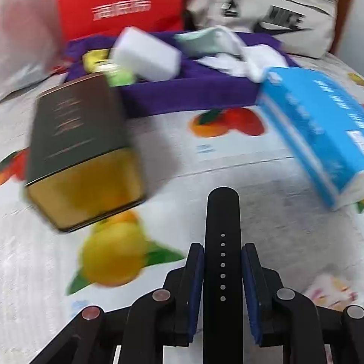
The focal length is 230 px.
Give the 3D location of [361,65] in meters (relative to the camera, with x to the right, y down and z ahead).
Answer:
(0.515, -0.367, 0.477)

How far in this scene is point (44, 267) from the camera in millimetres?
147

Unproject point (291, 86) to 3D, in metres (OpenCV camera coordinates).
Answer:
(0.102, -0.094, 0.192)

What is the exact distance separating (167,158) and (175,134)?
0.033 m

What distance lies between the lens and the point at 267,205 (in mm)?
176

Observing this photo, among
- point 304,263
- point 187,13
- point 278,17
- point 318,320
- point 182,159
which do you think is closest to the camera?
point 318,320

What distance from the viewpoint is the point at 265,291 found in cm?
7.5

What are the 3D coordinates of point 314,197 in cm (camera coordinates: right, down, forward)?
(11.4, 1.3, 17.8)

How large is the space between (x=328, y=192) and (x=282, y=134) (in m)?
0.085

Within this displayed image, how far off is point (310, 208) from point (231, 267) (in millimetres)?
103

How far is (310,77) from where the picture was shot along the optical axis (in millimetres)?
200

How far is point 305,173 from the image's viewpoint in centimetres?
19.6

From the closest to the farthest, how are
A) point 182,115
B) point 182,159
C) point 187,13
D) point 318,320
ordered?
point 318,320 < point 182,159 < point 182,115 < point 187,13

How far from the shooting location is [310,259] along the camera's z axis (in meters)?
0.143

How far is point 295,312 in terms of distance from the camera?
6.1cm

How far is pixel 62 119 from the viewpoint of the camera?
5.96 inches

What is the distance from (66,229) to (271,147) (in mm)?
201

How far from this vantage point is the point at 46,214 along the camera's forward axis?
142 millimetres

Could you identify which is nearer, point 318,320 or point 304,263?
point 318,320

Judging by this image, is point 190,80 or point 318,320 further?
point 190,80

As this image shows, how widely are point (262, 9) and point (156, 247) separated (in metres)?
0.446

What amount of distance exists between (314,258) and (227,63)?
278 millimetres

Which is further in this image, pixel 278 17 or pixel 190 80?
pixel 278 17
